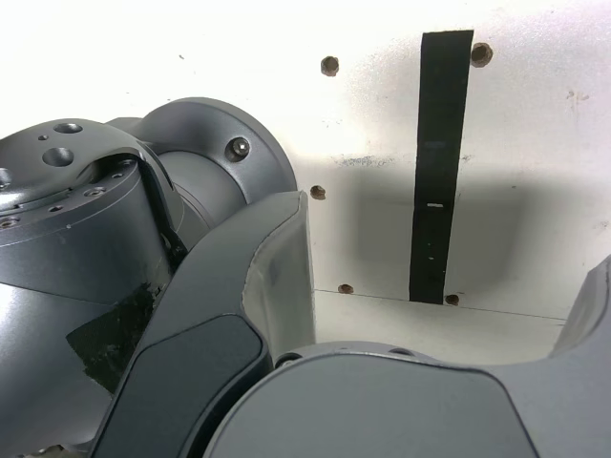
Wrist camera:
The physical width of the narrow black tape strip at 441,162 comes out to 2 centimetres.
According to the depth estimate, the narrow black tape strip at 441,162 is 18 centimetres from the camera.
